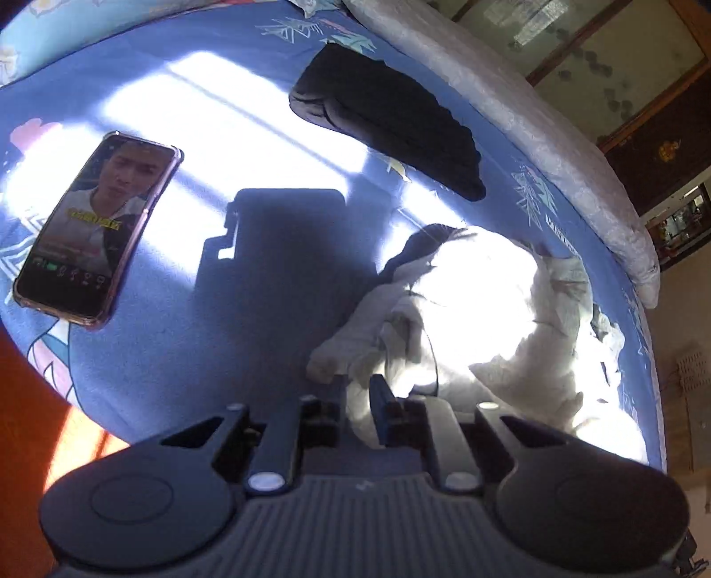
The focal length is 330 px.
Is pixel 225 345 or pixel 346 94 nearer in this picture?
pixel 225 345

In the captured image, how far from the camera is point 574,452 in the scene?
0.06m

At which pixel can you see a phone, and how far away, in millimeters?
(96,227), 156 millimeters

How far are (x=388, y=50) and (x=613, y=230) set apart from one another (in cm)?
86.7

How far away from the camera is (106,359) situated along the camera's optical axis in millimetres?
145

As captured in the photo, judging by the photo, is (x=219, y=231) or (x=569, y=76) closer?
(x=219, y=231)

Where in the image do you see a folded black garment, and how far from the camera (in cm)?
(391, 120), 37.0 cm

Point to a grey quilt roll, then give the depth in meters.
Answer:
(533, 116), 0.829 meters

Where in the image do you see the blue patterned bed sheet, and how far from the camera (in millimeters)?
[276,276], 230 millimeters

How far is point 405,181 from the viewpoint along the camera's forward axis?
1.226 ft

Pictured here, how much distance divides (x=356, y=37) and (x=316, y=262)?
663mm

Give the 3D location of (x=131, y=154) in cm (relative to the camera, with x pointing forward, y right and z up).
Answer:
(18.9, -18.0, 11.8)

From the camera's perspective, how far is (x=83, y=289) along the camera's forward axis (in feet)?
0.47

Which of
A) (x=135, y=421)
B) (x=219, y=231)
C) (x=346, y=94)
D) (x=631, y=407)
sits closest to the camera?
(x=135, y=421)

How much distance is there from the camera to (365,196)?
32.0 centimetres

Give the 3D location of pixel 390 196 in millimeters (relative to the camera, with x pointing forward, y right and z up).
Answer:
(344, 27, 120)

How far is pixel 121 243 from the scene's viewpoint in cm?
16.7

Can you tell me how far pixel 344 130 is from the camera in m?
0.34

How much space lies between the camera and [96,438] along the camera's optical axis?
12.4 cm

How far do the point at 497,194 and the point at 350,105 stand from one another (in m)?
0.32

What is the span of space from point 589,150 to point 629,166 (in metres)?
1.29
